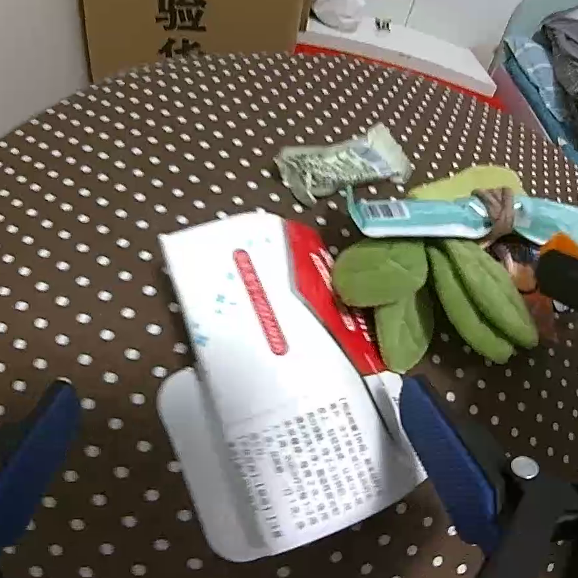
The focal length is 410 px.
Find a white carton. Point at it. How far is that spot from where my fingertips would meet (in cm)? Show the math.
Where the fingertips would meet: pixel (237, 374), depth ≈ 13.1 cm
White carton: pixel (291, 446), depth ≈ 10.6 cm
Ahead = object depth - fingertip depth = 10.6 - 13.1 = -2.5 cm
Right of the fingertips ≈ 1.5 cm
Down from the fingertips ≈ 1.5 cm
Straight-line distance = sqrt(ahead^2 + right^2 + down^2) = sqrt((-2.5)^2 + 1.5^2 + 1.5^2) = 3.3 cm
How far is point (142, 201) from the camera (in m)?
0.18
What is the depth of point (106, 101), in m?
0.23
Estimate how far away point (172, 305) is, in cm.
15.2
